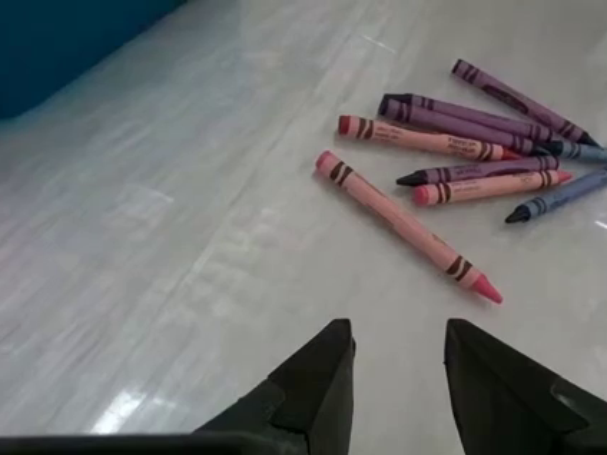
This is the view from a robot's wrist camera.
<question>Copying the photo's arrangement of the blue crayon at (547, 202) and the pink crayon at (334, 169) onto a shelf, which side would the blue crayon at (547, 202) occupy, right or left?</question>
<answer>right</answer>
<question>Swiping on a touchscreen showing this image from the blue crayon at (547, 202) straight over to the pink crayon at (334, 169), would the swipe go left or right?</question>
<answer>left</answer>
<question>Turn this picture through a full turn: is the grey-blue crayon at (567, 150) then on the right or left of it?</question>
<answer>right</answer>
<question>If the camera image were accidentally flipped horizontally once, which side of the gripper would the grey-blue crayon at (567, 150) be on, left or right?</question>
<answer>left</answer>
